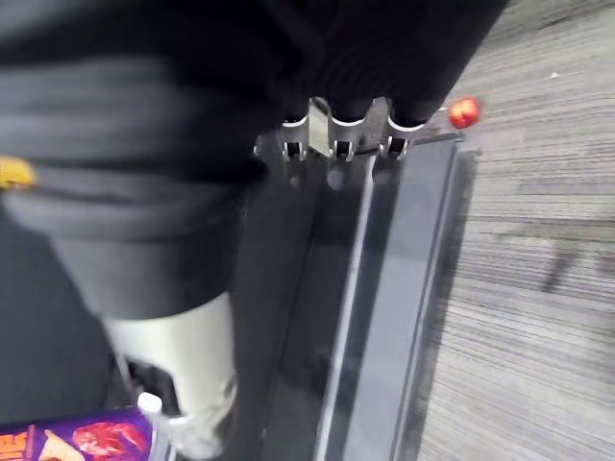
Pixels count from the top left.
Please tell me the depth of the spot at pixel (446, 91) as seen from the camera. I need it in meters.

0.079 m.

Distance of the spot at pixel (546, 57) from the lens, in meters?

0.583 m.

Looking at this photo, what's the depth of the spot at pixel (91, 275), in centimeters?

7.2 cm.

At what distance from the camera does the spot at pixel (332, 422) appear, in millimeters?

602 mm.

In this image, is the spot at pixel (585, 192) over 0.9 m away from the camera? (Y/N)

N.

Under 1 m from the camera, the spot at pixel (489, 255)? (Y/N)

Y.

